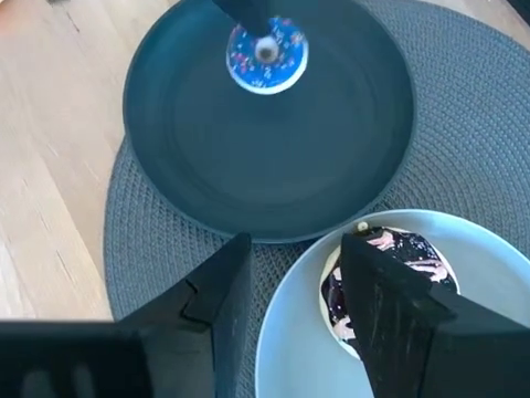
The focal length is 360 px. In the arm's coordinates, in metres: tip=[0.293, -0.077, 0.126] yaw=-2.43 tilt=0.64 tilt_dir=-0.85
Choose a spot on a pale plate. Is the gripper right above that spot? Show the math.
Pale plate: pixel (293, 332)
Where the gripper would land: (283, 282)
Gap right in the picture ≈ 0.006 m
Gap up in the picture ≈ -0.029 m
Picture right, in the arm's axes = (cos(yaw), sin(yaw)) = (cos(-2.43), sin(-2.43)) = (-0.757, -0.653)
Picture up, in the arm's axes = (-sin(yaw), cos(yaw)) = (0.653, -0.757)
Move = gap right × picture right + gap up × picture up = 0.006 × (-0.757, -0.653) + (-0.029) × (0.653, -0.757) = (-0.023, 0.018) m
New position = tip + move = (0.293, -0.077) + (-0.023, 0.018) = (0.270, -0.059) m
Distance to move = √((-0.023)² + 0.018²) = 0.029 m
Lined up (within 0.02 m)? 0.029 ≥ 0.02, so no
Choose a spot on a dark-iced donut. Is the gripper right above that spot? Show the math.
Dark-iced donut: pixel (415, 251)
Where the gripper would land: (283, 282)
Gap right in the picture ≈ 0.080 m
Gap up in the picture ≈ 0.017 m
Picture right, in the arm's axes = (cos(yaw), sin(yaw)) = (cos(-2.43), sin(-2.43)) = (-0.757, -0.653)
Picture up, in the arm's axes = (-sin(yaw), cos(yaw)) = (0.653, -0.757)
Move = gap right × picture right + gap up × picture up = 0.080 × (-0.757, -0.653) + 0.017 × (0.653, -0.757) = (-0.049, -0.065) m
New position = tip + move = (0.293, -0.077) + (-0.049, -0.065) = (0.244, -0.142) m
Distance to move = √((-0.049)² + (-0.065)²) = 0.081 m
Lined up (within 0.02 m)? 0.081 ≥ 0.02, so no
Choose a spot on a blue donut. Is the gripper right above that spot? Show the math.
Blue donut: pixel (266, 58)
Where the gripper would land: (283, 282)
Gap right in the picture ≈ -0.009 m
Gap up in the picture ≈ 0.153 m
Picture right, in the arm's axes = (cos(yaw), sin(yaw)) = (cos(-2.43), sin(-2.43)) = (-0.757, -0.653)
Picture up, in the arm's axes = (-sin(yaw), cos(yaw)) = (0.653, -0.757)
Move = gap right × picture right + gap up × picture up = -0.009 × (-0.757, -0.653) + 0.153 × (0.653, -0.757) = (0.107, -0.110) m
New position = tip + move = (0.293, -0.077) + (0.107, -0.110) = (0.400, -0.187) m
Distance to move = √(0.107² + (-0.110)²) = 0.153 m
Lined up (within 0.02 m)? 0.153 ≥ 0.02, so no
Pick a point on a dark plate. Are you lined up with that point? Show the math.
Dark plate: pixel (265, 155)
Where the gripper would land: (283, 282)
Gap right in the picture ≈ -0.011 m
Gap up in the picture ≈ 0.089 m
Picture right, in the arm's axes = (cos(yaw), sin(yaw)) = (cos(-2.43), sin(-2.43)) = (-0.757, -0.653)
Picture up, in the arm's axes = (-sin(yaw), cos(yaw)) = (0.653, -0.757)
Move = gap right × picture right + gap up × picture up = -0.011 × (-0.757, -0.653) + 0.089 × (0.653, -0.757) = (0.066, -0.060) m
New position = tip + move = (0.293, -0.077) + (0.066, -0.060) = (0.359, -0.137) m
Distance to move = √(0.066² + (-0.060)²) = 0.089 m
Lined up (within 0.02 m)? 0.089 ≥ 0.02, so no
